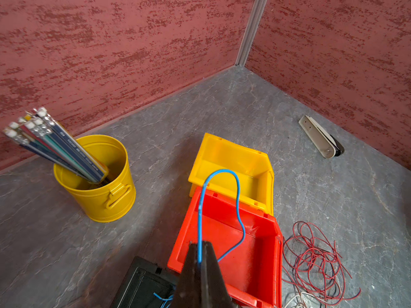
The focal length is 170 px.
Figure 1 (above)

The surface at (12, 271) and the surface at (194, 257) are 33.9 centimetres apart.
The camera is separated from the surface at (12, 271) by 24.3 centimetres.
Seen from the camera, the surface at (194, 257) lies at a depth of 8.0 centimetres.
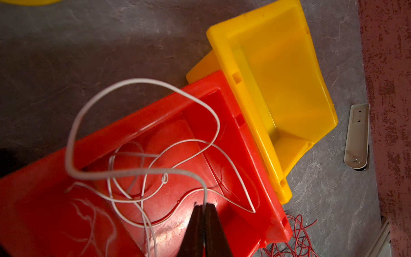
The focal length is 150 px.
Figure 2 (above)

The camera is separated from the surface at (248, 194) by 13.0 centimetres.
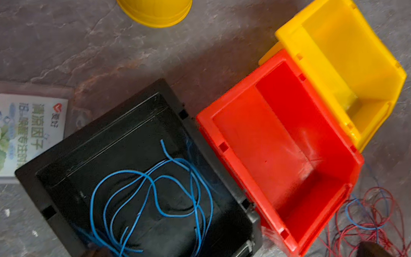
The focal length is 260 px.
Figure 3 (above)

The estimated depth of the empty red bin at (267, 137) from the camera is 31.9 centimetres.
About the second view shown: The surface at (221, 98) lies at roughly 9.9 centimetres from the camera.
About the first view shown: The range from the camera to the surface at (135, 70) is 43.6 centimetres.
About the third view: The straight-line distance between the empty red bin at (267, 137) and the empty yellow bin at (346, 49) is 15.9 centimetres.
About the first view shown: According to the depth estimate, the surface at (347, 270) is 34.9 centimetres from the camera.
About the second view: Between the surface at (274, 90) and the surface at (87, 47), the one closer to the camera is the surface at (87, 47).
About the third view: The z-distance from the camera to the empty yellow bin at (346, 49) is 32.7 centimetres.
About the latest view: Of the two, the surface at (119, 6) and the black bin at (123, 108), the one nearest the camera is the black bin at (123, 108).
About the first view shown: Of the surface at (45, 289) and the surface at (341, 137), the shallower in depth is the surface at (45, 289).
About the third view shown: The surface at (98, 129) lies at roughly 20.5 centimetres from the camera.
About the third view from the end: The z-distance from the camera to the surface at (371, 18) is 51.1 centimetres.
